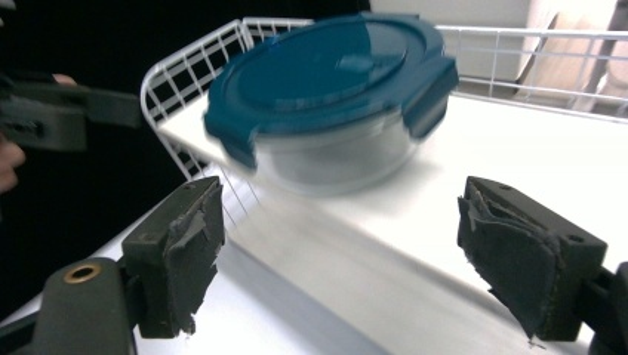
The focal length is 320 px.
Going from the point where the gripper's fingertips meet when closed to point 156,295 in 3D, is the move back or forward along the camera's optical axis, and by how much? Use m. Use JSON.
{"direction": "back", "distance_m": 0.044}

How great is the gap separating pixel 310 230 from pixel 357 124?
0.936ft

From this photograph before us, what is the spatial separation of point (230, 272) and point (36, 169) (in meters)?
0.329

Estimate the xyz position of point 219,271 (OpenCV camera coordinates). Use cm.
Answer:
(-12.7, 12.9, 43.8)

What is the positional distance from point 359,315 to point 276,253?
0.135 meters

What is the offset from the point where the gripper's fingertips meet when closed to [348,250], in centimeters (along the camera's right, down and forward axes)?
(3.4, 8.4, 28.2)

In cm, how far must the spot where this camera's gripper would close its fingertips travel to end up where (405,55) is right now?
12.7

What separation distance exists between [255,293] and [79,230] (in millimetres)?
355

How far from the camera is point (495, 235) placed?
80mm

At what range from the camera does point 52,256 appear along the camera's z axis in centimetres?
52.7

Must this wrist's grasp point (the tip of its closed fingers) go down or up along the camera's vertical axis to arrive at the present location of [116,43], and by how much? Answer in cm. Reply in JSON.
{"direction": "up", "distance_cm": 21.2}

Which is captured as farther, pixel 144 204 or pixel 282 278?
pixel 144 204

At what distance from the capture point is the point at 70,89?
23.9cm

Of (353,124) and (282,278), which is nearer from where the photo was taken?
(353,124)

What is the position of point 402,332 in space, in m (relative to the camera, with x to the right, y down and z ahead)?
(0.087, 0.153, 0.315)

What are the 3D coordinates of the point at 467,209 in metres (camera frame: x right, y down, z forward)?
(0.044, 0.009, 0.092)

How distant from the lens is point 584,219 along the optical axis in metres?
0.170

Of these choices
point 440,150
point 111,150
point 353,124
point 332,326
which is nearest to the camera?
point 353,124

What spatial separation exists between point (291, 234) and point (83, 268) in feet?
1.233

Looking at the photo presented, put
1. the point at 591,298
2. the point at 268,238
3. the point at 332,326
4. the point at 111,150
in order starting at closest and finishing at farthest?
the point at 591,298
the point at 332,326
the point at 268,238
the point at 111,150

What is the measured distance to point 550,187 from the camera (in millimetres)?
189

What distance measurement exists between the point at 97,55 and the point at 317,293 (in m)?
0.469

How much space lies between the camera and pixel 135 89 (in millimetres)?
533

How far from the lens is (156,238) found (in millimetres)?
66

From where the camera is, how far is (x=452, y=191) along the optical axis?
19.6cm

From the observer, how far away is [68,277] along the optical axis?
6.2 centimetres

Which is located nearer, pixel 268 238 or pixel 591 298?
pixel 591 298
